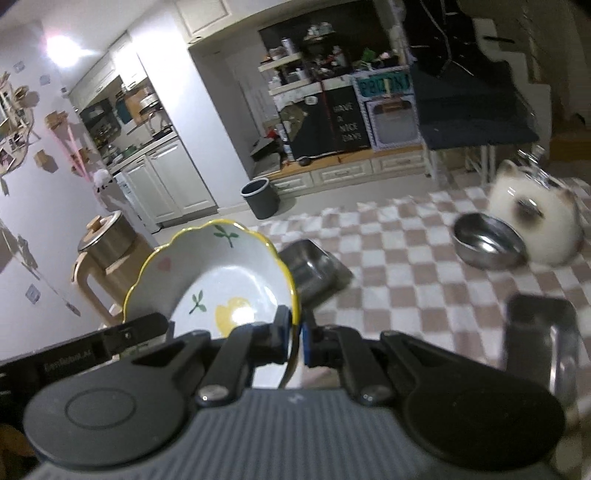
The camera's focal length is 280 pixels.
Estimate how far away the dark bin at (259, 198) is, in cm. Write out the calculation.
Real size ~ 23.8 cm
Edge pixels: (249, 206), (274, 190)
Size in the image = sqrt((274 - 249)**2 + (206 - 190)**2) = 30 px
Depth = focal length * real size / size in the image = 280 * 23.8 / 30 = 222.1 cm
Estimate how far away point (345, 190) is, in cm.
204.5
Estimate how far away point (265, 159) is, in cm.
229.1
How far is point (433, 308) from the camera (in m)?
0.327
